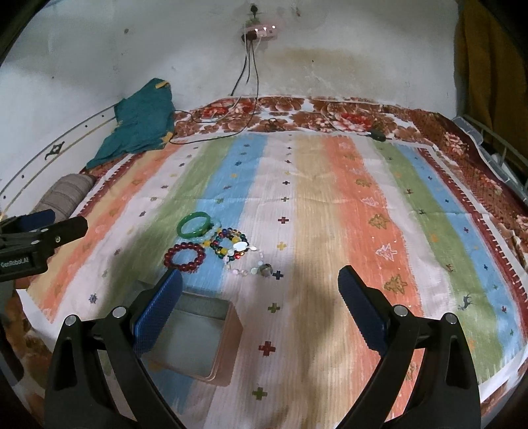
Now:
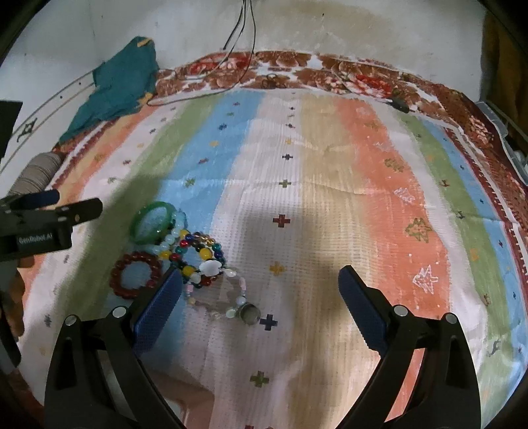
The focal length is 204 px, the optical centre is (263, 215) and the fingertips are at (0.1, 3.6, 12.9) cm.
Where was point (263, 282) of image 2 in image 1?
[273, 253]
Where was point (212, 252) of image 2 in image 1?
[240, 239]
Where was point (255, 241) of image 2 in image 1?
[268, 231]
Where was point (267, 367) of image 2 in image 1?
[278, 300]
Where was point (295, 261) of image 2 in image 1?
[293, 241]
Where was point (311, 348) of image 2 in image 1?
[306, 289]
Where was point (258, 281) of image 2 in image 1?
[270, 253]
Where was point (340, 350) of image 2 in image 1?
[325, 290]
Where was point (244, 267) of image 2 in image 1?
[261, 245]
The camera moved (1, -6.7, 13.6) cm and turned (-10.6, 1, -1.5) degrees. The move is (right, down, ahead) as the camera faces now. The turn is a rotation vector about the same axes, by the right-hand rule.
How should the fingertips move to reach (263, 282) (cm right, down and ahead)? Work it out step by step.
Same point in image 1: (273, 253)
Lens distortion: small
Corrected for the turn = (273, 253) rotated by (10.6, -1, 1.5) degrees = (269, 215)
Disparity in y = 215 - 282 = -67 px
Pixels from centre = 215 - 215 = 0 px
Depth = (focal length × move down - pixels from centre × move ahead) / disparity = (204 × (-6.7) - 0 × 13.6) / (-67) = (-1366.8 - 0) / (-67) = -1366.8 / (-67) = 20.4 cm
Right of the camera ≈ 0.0 cm
Down from the camera ≈ 6.9 cm
From the fingertips = (right, down, depth) - fingertips = (0.0, 6.9, 20.4) - (0.1, 3.6, 12.9) = (-0.1, 3.3, 7.5) cm
Between the fingers? no
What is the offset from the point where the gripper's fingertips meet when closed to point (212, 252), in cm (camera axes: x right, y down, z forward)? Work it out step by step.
Same point in image 1: (240, 239)
Lens distortion: small
Corrected for the turn = (240, 239) rotated by (10.6, -1, 1.5) degrees = (236, 200)
Disparity in y = 200 - 252 = -52 px
Pixels from centre = 200 - 215 = -15 px
Depth = (focal length × move down - pixels from centre × move ahead) / disparity = (204 × (-6.7) - (-15) × 13.6) / (-52) = (-1366.8 - (-204)) / (-52) = -1162.8 / (-52) = 22.4 cm
Right of the camera ≈ -5.9 cm
Down from the camera ≈ 4.2 cm
From the fingertips = (right, down, depth) - fingertips = (-5.9, 4.2, 22.4) - (0.1, 3.6, 12.9) = (-6.0, 0.6, 9.5) cm
Between the fingers? no
